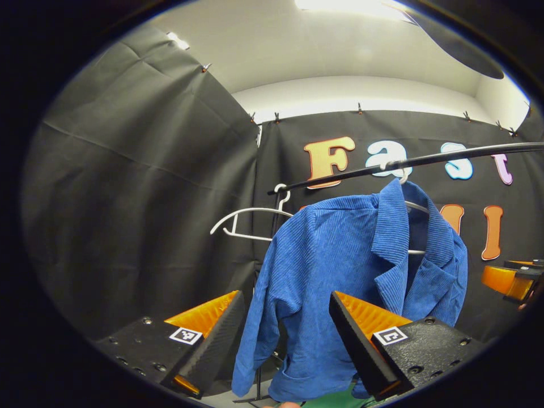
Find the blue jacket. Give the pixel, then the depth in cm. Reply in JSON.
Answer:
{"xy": [347, 266], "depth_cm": 23.6}

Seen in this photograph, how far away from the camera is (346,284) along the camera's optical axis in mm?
225

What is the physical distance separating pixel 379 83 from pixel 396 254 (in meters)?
2.450

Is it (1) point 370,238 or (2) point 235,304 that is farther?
(1) point 370,238

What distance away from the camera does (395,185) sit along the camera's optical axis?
25.6 centimetres

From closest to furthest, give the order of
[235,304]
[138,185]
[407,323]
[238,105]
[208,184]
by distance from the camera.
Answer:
1. [407,323]
2. [235,304]
3. [138,185]
4. [208,184]
5. [238,105]

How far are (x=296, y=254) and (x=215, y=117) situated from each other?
2.871 feet

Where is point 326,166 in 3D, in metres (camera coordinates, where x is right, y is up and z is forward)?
(0.278, 0.221, 0.892)

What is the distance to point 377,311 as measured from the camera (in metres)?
0.086

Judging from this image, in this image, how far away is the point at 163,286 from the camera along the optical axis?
47.8cm

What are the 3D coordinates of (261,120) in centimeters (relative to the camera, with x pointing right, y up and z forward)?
(-9.7, 75.0, 129.6)

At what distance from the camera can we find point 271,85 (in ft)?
7.459

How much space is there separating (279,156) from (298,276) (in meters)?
0.964

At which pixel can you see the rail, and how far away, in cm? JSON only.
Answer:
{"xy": [438, 158], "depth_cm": 21.8}

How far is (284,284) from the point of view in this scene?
0.747 feet

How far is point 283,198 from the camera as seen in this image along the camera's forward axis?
1.913ft

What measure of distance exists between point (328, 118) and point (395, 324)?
48.44 inches

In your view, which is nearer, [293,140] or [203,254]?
[203,254]

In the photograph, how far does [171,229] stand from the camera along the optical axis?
22.15 inches
